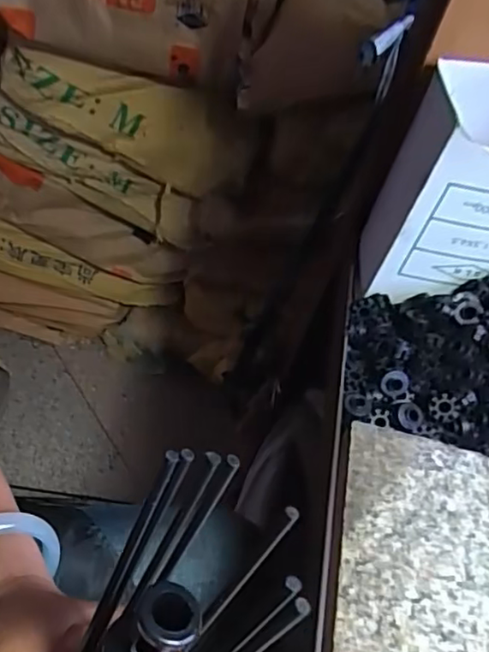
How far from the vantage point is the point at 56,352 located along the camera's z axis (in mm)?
1379

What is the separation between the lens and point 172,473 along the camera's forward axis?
12.0 cm

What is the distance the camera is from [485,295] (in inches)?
18.88

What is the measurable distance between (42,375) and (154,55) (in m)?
0.735

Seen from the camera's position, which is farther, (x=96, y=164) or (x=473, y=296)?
(x=96, y=164)

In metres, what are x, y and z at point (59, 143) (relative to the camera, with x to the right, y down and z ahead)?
(-0.352, -0.332, 1.089)

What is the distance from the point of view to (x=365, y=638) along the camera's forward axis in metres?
0.316

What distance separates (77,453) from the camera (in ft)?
3.979

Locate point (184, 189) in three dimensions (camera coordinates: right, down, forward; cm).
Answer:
(-11.8, -23.1, 106.6)

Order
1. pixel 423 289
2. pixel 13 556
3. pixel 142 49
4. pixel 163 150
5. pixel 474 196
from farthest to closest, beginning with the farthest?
pixel 163 150 > pixel 142 49 > pixel 423 289 > pixel 474 196 > pixel 13 556

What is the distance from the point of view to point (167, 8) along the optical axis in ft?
2.834

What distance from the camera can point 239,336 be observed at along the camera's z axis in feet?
4.157

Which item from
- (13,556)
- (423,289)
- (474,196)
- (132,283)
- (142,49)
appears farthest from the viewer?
(132,283)

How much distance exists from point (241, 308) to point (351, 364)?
0.798 metres

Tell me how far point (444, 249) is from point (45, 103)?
0.779 meters

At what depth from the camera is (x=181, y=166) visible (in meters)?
1.033

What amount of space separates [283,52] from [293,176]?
0.201 metres

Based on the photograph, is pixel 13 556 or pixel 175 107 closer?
pixel 13 556

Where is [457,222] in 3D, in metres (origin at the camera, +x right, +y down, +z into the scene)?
(0.138, -0.067, 0.460)

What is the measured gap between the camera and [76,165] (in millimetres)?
1103

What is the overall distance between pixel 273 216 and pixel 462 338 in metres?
0.592

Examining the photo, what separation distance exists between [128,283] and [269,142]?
487 millimetres

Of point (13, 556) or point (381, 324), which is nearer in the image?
point (13, 556)
